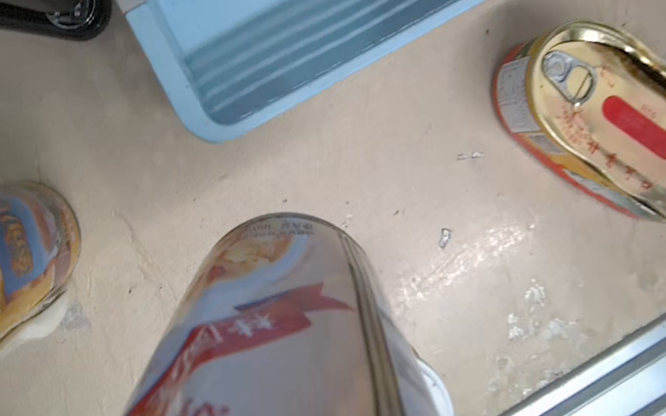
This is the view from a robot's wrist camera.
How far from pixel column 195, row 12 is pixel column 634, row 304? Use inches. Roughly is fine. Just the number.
13

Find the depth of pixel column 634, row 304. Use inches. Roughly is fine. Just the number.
14

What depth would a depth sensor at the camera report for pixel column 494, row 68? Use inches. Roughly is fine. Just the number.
13

